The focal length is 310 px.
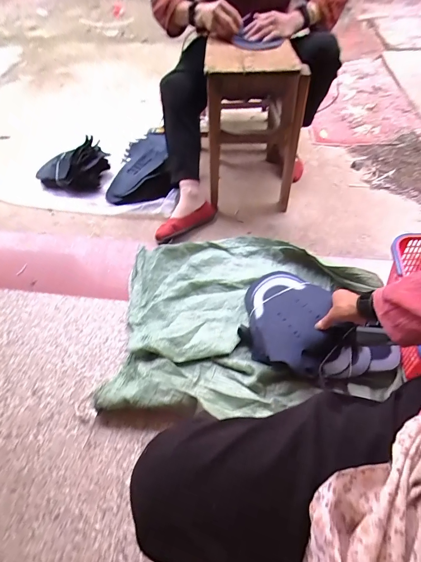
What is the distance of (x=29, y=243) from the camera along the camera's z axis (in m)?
0.992

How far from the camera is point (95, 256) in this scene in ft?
3.301

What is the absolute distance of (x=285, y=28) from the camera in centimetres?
94.1

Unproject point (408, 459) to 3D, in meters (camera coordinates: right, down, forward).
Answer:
(0.167, 0.151, 0.263)

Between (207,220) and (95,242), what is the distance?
37.3cm

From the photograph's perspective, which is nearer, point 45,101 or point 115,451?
point 115,451

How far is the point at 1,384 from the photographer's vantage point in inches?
30.24

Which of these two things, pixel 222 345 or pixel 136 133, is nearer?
pixel 222 345

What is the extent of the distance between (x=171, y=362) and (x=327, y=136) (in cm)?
133.6

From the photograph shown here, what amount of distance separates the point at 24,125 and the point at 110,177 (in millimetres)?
772

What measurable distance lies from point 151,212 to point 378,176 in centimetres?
96.0

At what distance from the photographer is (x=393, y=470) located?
0.856ft

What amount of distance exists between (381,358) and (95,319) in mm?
715

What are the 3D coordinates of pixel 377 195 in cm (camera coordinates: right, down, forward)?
(65.7, -33.5, 122.5)

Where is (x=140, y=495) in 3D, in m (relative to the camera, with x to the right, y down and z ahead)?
(-0.066, 0.201, 0.293)

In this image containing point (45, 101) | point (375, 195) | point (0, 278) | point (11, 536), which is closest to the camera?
point (11, 536)

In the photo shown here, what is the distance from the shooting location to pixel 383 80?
1844 millimetres

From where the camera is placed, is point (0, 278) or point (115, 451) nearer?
point (115, 451)

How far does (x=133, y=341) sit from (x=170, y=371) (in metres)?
0.120

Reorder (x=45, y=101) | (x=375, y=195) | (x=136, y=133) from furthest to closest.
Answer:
1. (x=45, y=101)
2. (x=136, y=133)
3. (x=375, y=195)

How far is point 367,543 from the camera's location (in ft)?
0.763

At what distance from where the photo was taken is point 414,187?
1.266 m

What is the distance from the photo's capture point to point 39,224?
112.7 cm
